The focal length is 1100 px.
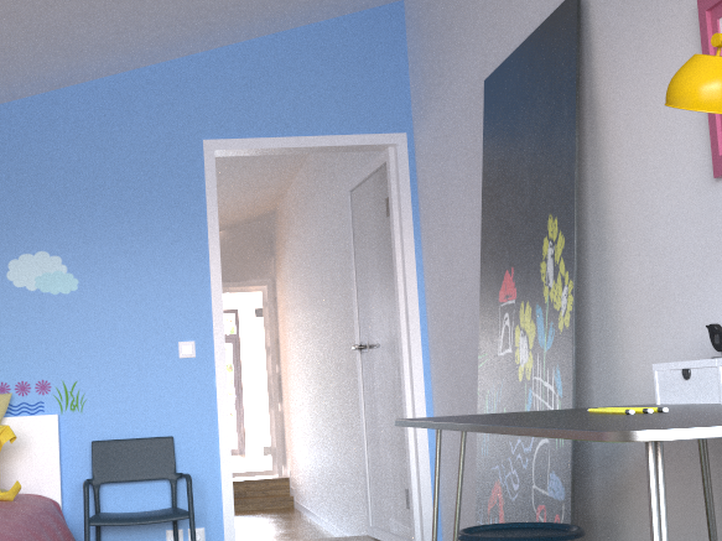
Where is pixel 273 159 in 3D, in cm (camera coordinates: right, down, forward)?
(-71, -90, 882)

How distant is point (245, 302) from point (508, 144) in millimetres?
8175

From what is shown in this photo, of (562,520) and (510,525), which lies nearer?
(510,525)

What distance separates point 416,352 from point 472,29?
65.7 inches

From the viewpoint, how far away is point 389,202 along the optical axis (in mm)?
5695

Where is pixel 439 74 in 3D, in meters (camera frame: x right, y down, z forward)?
(0.35, -0.90, 5.13)

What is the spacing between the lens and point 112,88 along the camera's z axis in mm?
5391

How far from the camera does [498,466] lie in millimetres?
3918

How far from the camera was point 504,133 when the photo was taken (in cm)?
407

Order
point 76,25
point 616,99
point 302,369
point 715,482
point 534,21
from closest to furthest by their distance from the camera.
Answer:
point 715,482 < point 616,99 < point 534,21 < point 76,25 < point 302,369

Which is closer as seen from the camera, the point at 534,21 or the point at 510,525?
the point at 510,525

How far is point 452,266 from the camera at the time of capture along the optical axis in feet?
16.5

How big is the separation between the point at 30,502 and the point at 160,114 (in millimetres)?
2004

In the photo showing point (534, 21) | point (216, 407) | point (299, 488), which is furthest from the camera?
point (299, 488)

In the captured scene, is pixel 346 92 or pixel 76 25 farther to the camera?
pixel 346 92

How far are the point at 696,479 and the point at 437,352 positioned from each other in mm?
2515

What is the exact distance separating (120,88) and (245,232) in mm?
6630

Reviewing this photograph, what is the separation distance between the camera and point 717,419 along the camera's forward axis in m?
1.59

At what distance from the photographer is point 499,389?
3955 mm

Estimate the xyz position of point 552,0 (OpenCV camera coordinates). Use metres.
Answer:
(0.63, -0.89, 3.73)

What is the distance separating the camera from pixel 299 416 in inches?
414

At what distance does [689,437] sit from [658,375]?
1.31 m

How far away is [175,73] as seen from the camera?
17.9 feet
